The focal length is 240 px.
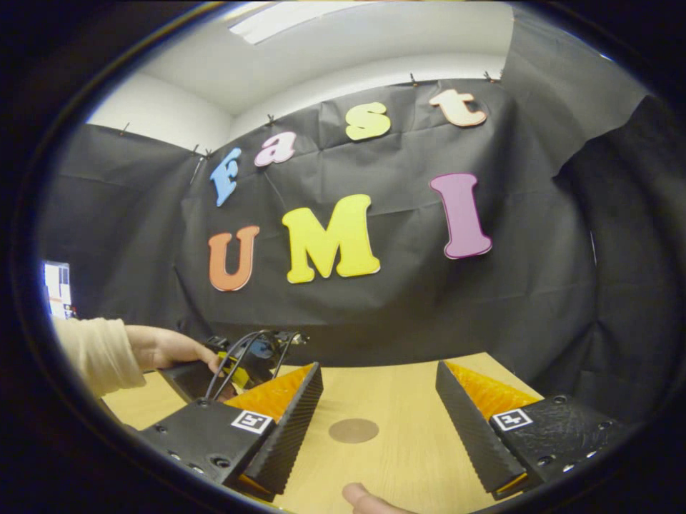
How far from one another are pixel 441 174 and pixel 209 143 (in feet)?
6.290

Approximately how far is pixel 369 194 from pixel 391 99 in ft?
2.249

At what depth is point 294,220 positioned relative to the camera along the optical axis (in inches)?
35.91

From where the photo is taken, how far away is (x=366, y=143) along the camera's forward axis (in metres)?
0.885

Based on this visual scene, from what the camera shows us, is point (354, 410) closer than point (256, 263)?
Yes

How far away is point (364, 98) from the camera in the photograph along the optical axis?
959mm

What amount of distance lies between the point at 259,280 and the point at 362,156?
72.2cm

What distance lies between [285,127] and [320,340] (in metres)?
1.266

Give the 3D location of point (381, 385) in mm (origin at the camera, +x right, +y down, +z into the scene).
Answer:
(88, 393, 516)

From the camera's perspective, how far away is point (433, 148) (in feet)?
2.443

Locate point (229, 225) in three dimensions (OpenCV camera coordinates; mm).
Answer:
(-580, -182, 1048)

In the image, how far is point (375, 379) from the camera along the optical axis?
1.858 ft

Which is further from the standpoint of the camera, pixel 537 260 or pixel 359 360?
pixel 359 360

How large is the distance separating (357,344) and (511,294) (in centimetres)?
53.0

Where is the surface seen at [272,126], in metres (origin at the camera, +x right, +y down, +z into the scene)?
(-0.473, -0.904, 1.151)

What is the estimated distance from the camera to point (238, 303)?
35.36 inches

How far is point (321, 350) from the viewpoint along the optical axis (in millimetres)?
743

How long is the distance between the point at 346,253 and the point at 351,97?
102.9 cm

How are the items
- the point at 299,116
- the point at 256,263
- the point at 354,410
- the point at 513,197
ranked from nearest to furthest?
the point at 354,410 < the point at 513,197 < the point at 256,263 < the point at 299,116

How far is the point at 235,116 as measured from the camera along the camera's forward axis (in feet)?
5.586

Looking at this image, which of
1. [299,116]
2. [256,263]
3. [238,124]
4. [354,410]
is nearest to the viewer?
[354,410]

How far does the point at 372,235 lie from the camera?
770mm
